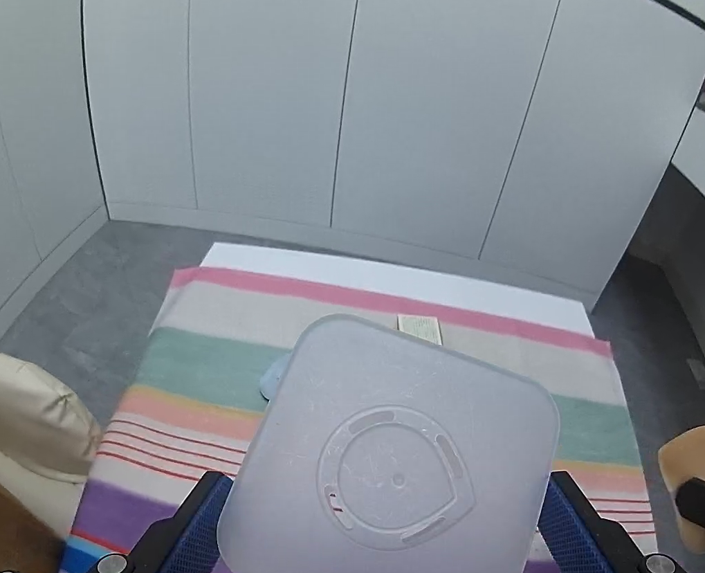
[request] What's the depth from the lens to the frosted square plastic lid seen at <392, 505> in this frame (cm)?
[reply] The frosted square plastic lid seen at <392, 505> sits about 9.5 cm away.
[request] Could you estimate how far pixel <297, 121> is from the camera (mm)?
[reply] Pixel <297, 121> sits about 1119 mm away.
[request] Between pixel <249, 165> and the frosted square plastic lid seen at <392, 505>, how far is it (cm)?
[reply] Estimated: 125.5 cm.
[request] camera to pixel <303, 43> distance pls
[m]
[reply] The camera is 0.975 m from pixel <303, 43>.
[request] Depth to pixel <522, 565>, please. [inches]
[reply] The camera is 3.4 in from pixel <522, 565>.
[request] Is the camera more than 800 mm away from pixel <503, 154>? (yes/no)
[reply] yes
